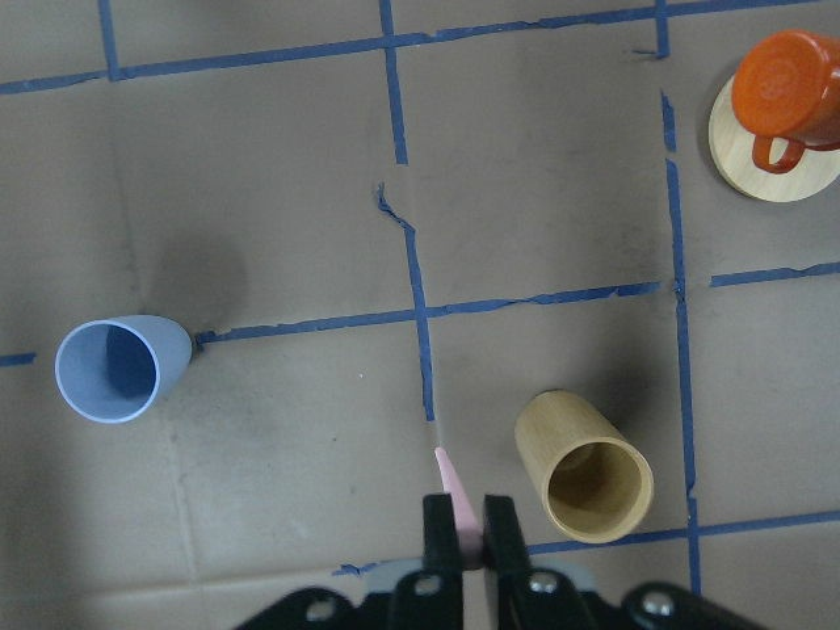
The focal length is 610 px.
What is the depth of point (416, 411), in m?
0.57
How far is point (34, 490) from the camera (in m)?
0.58
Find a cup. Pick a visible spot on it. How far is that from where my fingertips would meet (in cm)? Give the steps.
Where the fingertips would meet: pixel (468, 538), depth ≈ 16.0 cm
Cup: pixel (118, 364), depth ≈ 52.9 cm
Forward = object depth − fingertip depth = 52.9 − 16.0 = 36.9 cm
Right of the fingertips ≈ -28.1 cm
Down from the fingertips ≈ -1.3 cm
Distance = √(forward² + right² + down²) = √(36.9² + (-28.1)² + (-1.3)²) = 46.4 cm
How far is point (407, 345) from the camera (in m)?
0.56
